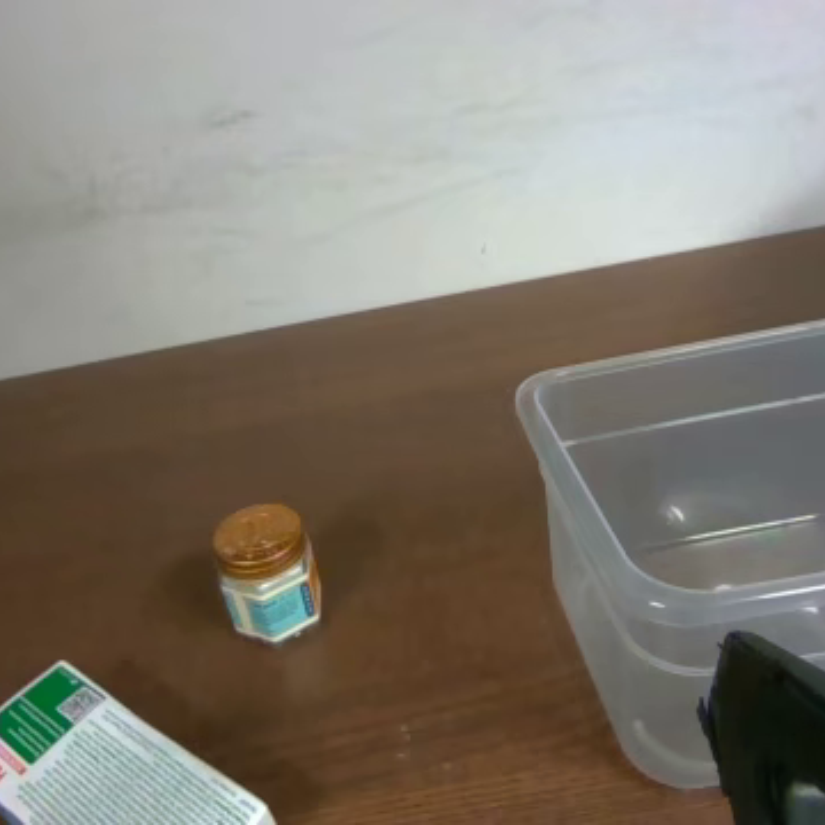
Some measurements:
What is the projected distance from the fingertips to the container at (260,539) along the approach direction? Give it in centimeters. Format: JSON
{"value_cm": 18.9}
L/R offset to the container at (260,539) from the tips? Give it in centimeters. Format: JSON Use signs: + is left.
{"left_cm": 4.2}
